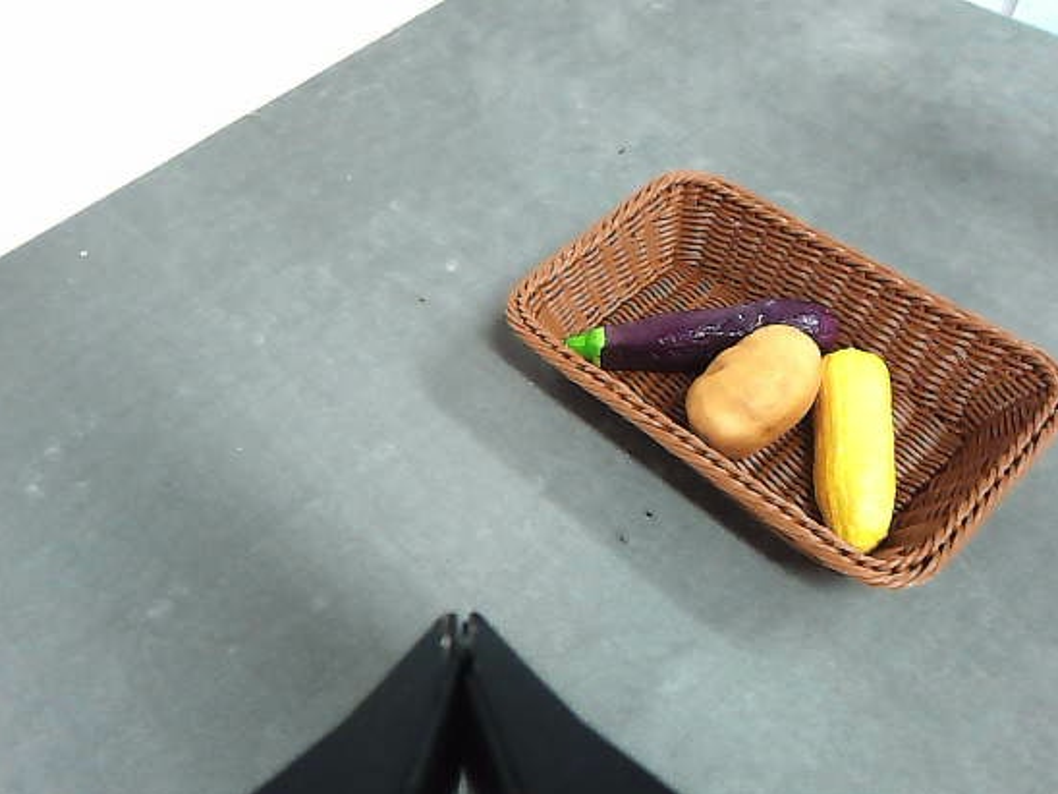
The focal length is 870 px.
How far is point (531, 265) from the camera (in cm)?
67.4
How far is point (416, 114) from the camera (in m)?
0.80
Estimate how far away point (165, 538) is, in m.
0.56
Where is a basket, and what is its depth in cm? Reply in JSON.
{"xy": [972, 368], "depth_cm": 52.7}
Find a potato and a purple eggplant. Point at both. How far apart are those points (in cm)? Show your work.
Potato: at (753, 387), depth: about 50.3 cm
Purple eggplant: at (719, 333), depth: about 55.0 cm
Offset across the image: about 3.9 cm
Depth offset = 55.0 - 50.3 = 4.7 cm
Total distance = sqrt(offset across the image^2 + depth offset^2) = sqrt(3.9^2 + 4.7^2) = 6.1 cm
